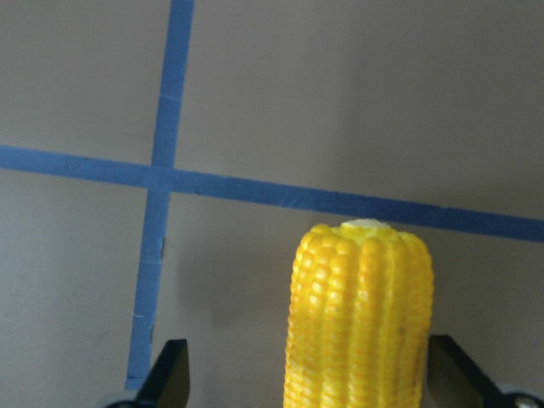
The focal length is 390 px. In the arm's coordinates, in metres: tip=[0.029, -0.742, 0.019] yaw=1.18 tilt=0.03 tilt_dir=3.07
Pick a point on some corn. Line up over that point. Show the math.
Corn: at (361, 280)
Going straight down, the gripper lands at: (304, 346)
Error right in the picture ≈ 0.017 m
Error up in the picture ≈ 0.035 m
Picture right, in the arm's axes = (cos(yaw), sin(yaw)) = (cos(1.18), sin(1.18)) = (0.381, 0.925)
Picture up, in the arm's axes = (-sin(yaw), cos(yaw)) = (-0.925, 0.381)
Move = error right × picture right + error up × picture up = 0.017 × (0.381, 0.925) + 0.035 × (-0.925, 0.381) = (-0.026, 0.029) m
New position = tip + move = (0.029, -0.742) + (-0.026, 0.029) = (0.003, -0.713) m
Length of the move = √((-0.026)² + 0.029²) = 0.039 m
Lined up before moving (within 0.02 m)? 0.039 ≥ 0.02, so no
